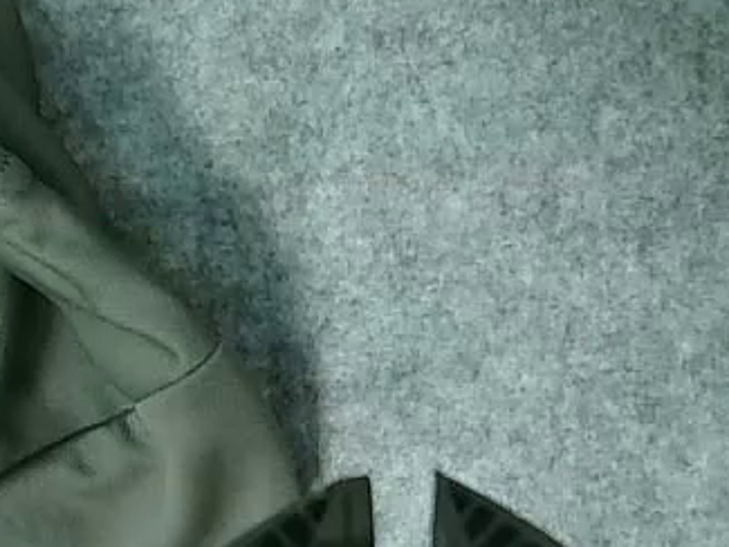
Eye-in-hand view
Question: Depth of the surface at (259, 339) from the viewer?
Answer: 0.251 m

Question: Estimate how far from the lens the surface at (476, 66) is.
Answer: 0.237 m

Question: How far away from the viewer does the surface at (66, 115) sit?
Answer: 0.253 m

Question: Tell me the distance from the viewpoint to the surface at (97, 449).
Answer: 0.254 m

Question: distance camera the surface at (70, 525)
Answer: 0.251 m

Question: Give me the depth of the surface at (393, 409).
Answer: 0.247 m

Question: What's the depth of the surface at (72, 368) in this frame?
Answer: 0.253 m

